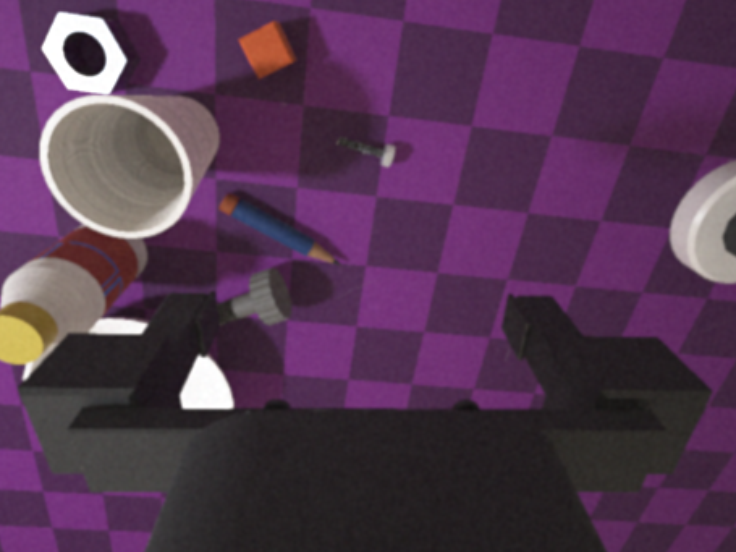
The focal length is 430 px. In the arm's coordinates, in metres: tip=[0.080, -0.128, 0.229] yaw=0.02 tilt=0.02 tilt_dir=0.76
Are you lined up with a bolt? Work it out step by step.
Bolt: at (371, 149)
Spot straight below the gripper: (349, 161)
Error right in the image ≈ 0.014 m
Error up in the image ≈ 0.010 m
Image right, in the arm's axes = (cos(yaw), sin(yaw)) = (cos(0.02), sin(0.02)) = (1.000, 0.020)
Image up, in the arm's axes = (-sin(yaw), cos(yaw)) = (-0.020, 1.000)
Move = error right × image right + error up × image up = 0.014 × (1.000, 0.020) + 0.010 × (-0.020, 1.000) = (0.014, 0.010) m
Target = tip + move = (0.080, -0.128) + (0.014, 0.010) = (0.094, -0.118) m
Distance to move = √(0.014² + 0.010²) = 0.017 m
Lined up (within 0.02 m)? 0.017 < 0.02, so yes
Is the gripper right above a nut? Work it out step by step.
Nut: at (75, 62)
Spot straight below the gripper: (349, 161)
Error right in the image ≈ -0.159 m
Error up in the image ≈ 0.060 m
Image right, in the arm's axes = (cos(yaw), sin(yaw)) = (cos(0.02), sin(0.02)) = (1.000, 0.020)
Image up, in the arm's axes = (-sin(yaw), cos(yaw)) = (-0.020, 1.000)
Move = error right × image right + error up × image up = -0.159 × (1.000, 0.020) + 0.060 × (-0.020, 1.000) = (-0.160, 0.057) m
Target = tip + move = (0.080, -0.128) + (-0.160, 0.057) = (-0.080, -0.071) m
Distance to move = √((-0.160)² + 0.057²) = 0.170 m
Lined up (within 0.02 m)? 0.170 ≥ 0.02, so no
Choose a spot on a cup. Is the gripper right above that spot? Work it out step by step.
Cup: at (128, 159)
Spot straight below the gripper: (349, 161)
Error right in the image ≈ -0.130 m
Error up in the image ≈ 0.009 m
Image right, in the arm's axes = (cos(yaw), sin(yaw)) = (cos(0.02), sin(0.02)) = (1.000, 0.020)
Image up, in the arm's axes = (-sin(yaw), cos(yaw)) = (-0.020, 1.000)
Move = error right × image right + error up × image up = -0.130 × (1.000, 0.020) + 0.009 × (-0.020, 1.000) = (-0.130, 0.006) m
Target = tip + move = (0.080, -0.128) + (-0.130, 0.006) = (-0.050, -0.122) m
Distance to move = √((-0.130)² + 0.006²) = 0.130 m
Lined up (within 0.02 m)? 0.130 ≥ 0.02, so no
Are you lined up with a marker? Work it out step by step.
Marker: at (274, 229)
Spot straight below the gripper: (349, 161)
Error right in the image ≈ -0.051 m
Error up in the image ≈ -0.044 m
Image right, in the arm's axes = (cos(yaw), sin(yaw)) = (cos(0.02), sin(0.02)) = (1.000, 0.020)
Image up, in the arm's axes = (-sin(yaw), cos(yaw)) = (-0.020, 1.000)
Move = error right × image right + error up × image up = -0.051 × (1.000, 0.020) + (-0.044) × (-0.020, 1.000) = (-0.050, -0.045) m
Target = tip + move = (0.080, -0.128) + (-0.050, -0.045) = (0.030, -0.173) m
Distance to move = √((-0.050)² + (-0.045)²) = 0.067 m
Lined up (within 0.02 m)? 0.067 ≥ 0.02, so no
